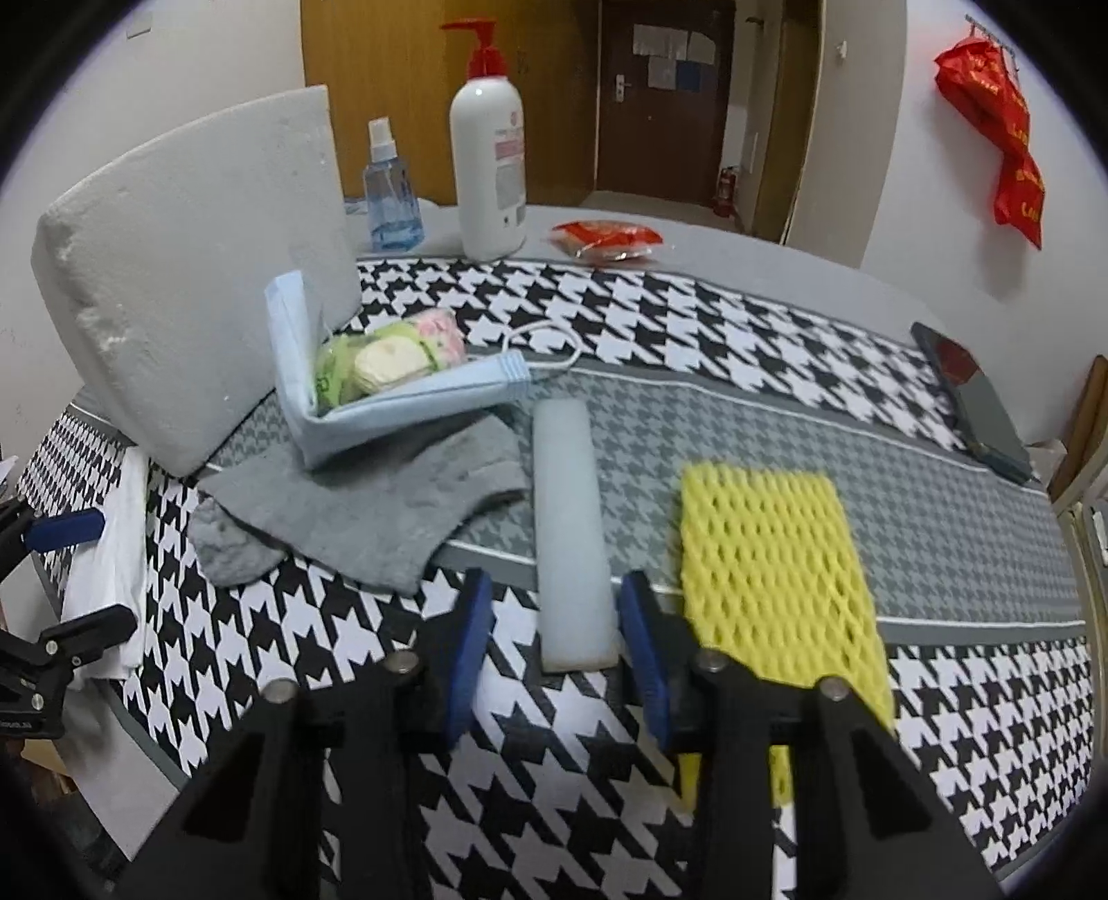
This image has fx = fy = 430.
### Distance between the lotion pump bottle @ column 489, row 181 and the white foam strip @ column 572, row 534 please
25.2 cm

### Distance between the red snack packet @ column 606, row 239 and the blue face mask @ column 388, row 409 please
22.0 cm

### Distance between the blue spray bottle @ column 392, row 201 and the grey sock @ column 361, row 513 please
30.4 cm

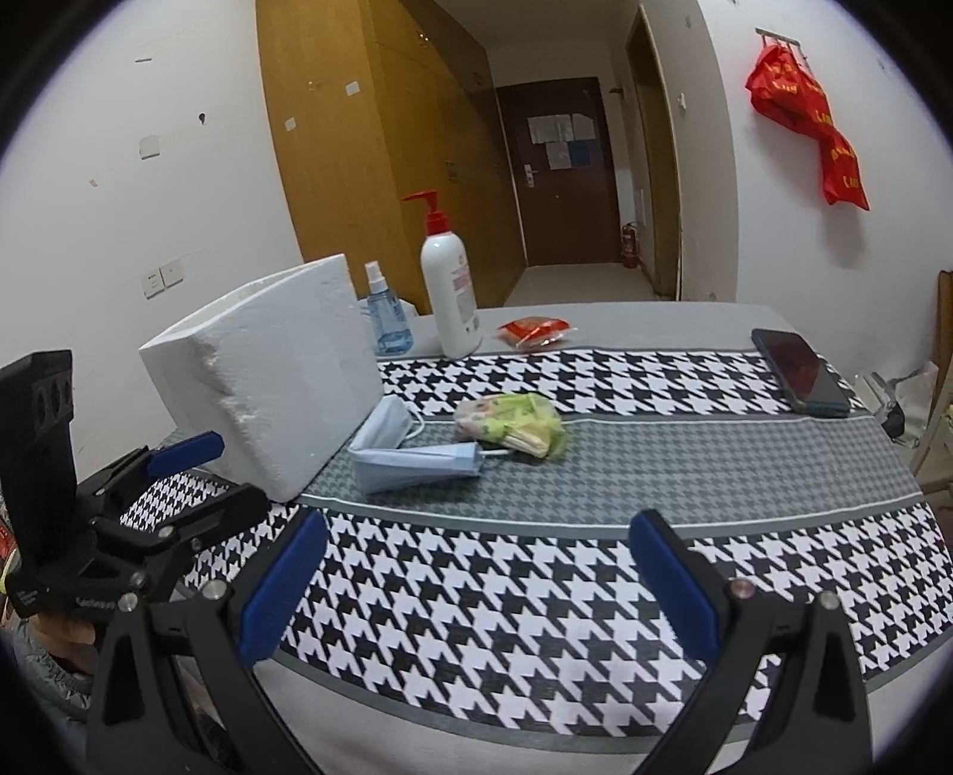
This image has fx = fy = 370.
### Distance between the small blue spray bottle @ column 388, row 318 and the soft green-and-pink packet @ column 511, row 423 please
27.6 cm

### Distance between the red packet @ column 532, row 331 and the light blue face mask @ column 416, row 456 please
22.9 cm

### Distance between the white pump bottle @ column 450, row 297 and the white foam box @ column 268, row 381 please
22.1 cm

